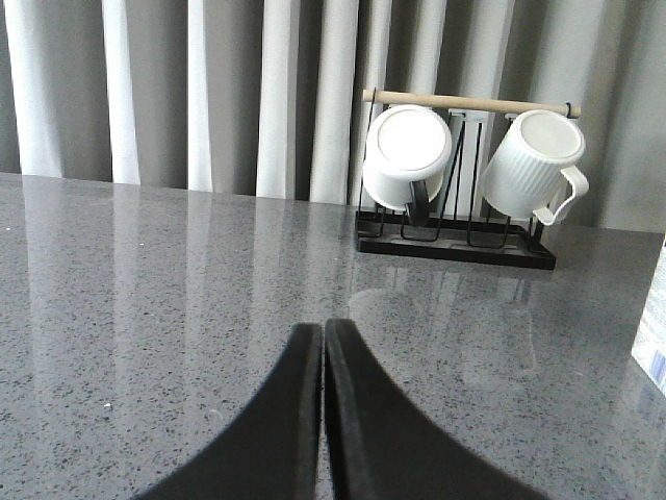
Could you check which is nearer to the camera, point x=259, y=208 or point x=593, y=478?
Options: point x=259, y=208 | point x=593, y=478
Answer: point x=593, y=478
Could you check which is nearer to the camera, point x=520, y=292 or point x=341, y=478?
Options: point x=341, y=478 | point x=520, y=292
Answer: point x=341, y=478
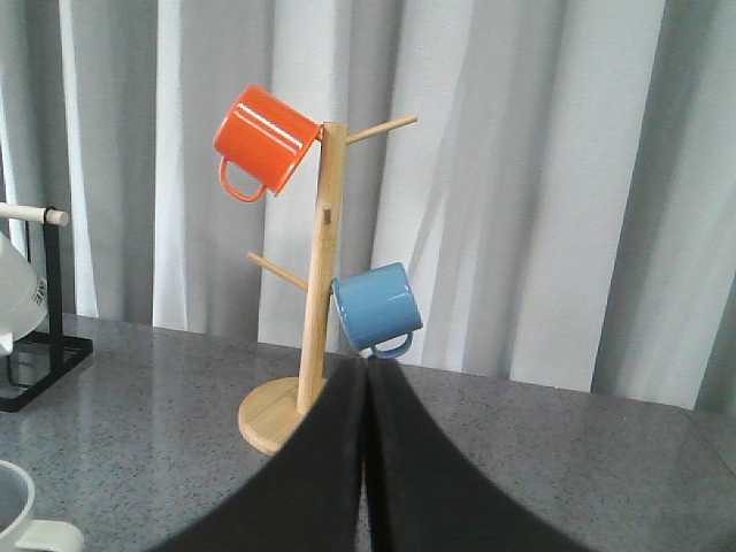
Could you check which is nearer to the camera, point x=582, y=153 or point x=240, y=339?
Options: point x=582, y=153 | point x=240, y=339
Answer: point x=582, y=153
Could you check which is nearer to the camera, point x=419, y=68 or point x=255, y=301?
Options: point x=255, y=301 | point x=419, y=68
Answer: point x=419, y=68
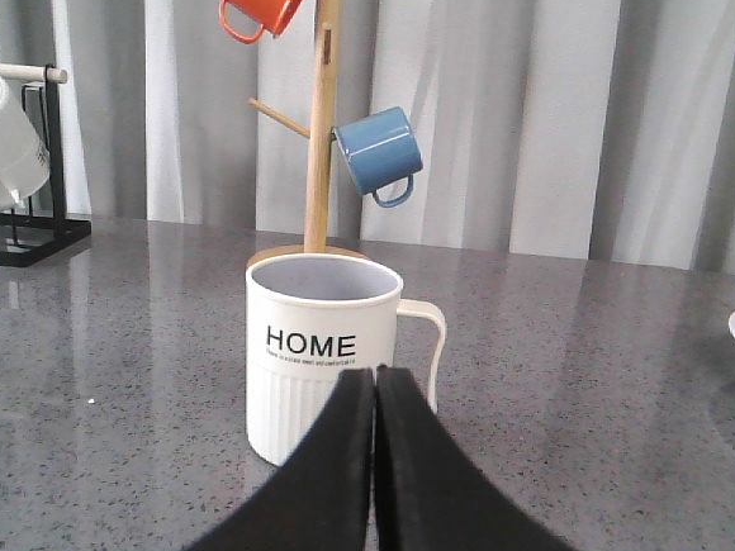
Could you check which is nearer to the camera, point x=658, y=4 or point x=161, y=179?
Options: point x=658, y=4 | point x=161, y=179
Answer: point x=658, y=4
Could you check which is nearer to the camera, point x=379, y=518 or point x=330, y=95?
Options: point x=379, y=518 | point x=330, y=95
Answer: point x=379, y=518
